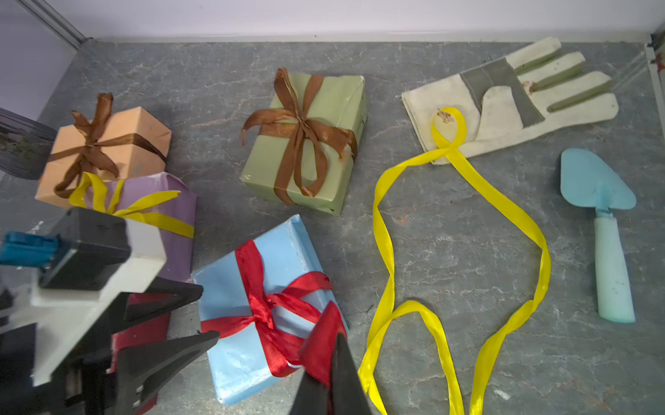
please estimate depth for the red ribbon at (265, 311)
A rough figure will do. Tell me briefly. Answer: Estimated at 0.25 metres.
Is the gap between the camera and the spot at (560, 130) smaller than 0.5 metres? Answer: Yes.
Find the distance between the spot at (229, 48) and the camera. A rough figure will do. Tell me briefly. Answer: Around 0.51 metres.
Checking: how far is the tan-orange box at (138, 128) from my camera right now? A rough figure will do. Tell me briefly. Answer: Somewhere near 0.39 metres.
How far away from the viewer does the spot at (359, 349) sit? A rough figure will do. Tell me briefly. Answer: Roughly 0.31 metres from the viewpoint.
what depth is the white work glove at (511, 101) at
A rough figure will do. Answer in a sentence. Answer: That's 0.37 metres.
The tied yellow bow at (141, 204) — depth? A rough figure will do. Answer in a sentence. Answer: The camera is 0.33 metres from the tied yellow bow at (141, 204).
